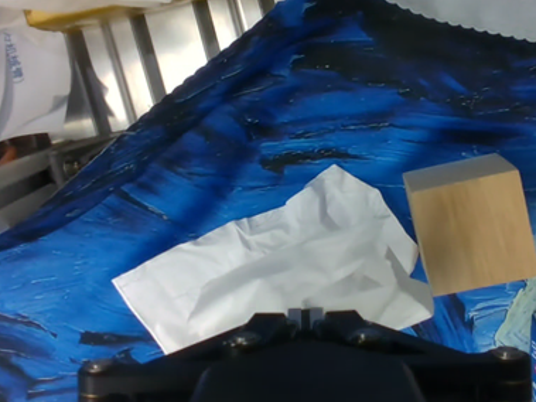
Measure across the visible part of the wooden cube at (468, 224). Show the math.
Physical size ≈ 6.1 cm
Edge pixels: (416, 236), (528, 212)
Size in pixels = √((528 - 416)² + (236 - 212)²) = 115 px
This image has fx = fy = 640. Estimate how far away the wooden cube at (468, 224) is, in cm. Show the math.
Distance from the camera = focal length × physical size / size in pixels = 640 × 6.1 / 115 = 33.9 cm
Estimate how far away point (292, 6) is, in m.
0.343
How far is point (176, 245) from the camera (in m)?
0.405
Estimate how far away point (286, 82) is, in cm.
39.1
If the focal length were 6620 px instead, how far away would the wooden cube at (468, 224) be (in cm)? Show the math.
Distance from the camera = focal length × physical size / size in pixels = 6620 × 6.1 / 115 = 351.1 cm
